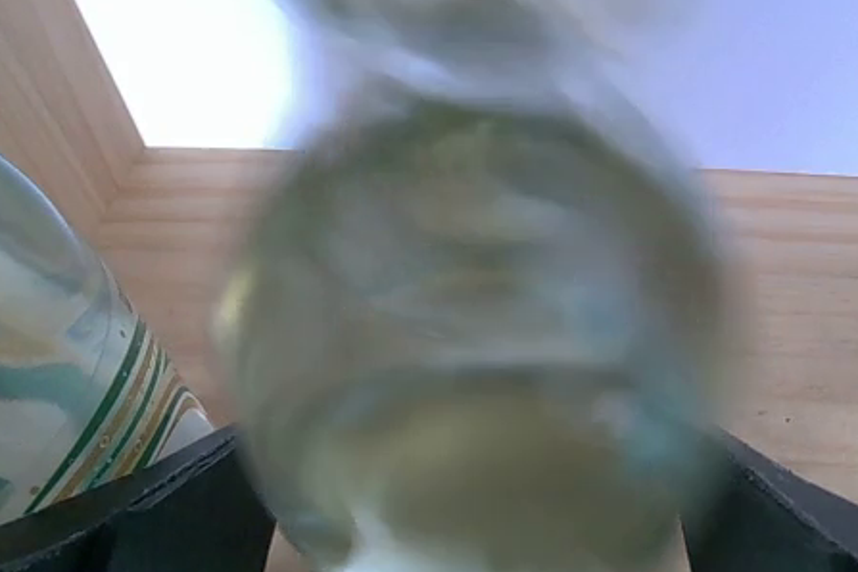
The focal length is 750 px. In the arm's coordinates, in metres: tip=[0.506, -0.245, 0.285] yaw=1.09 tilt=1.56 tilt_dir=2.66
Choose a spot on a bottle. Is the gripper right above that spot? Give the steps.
Bottle: pixel (476, 442)
Going straight down, the gripper lands at: (479, 535)
Offset right in the image ≈ 0.000 m
Offset up in the image ≈ -0.022 m (as if seen from straight overhead; perspective puts the point's pixel above the landing spot)
Image right, in the arm's axes = (cos(yaw), sin(yaw)) = (cos(1.09), sin(1.09)) = (0.462, 0.887)
Image up, in the arm's axes = (-sin(yaw), cos(yaw)) = (-0.887, 0.462)
Move = offset right * image right + offset up * image up = 0.000 * (0.462, 0.887) + (-0.022) * (-0.887, 0.462) = (0.020, -0.010) m
New position = tip + move = (0.506, -0.245) + (0.020, -0.010) = (0.526, -0.255) m
Distance to move = sqrt(0.020^2 + (-0.010)^2) = 0.022 m
Lined up (within 0.02 m)? 0.022 >= 0.02, so no
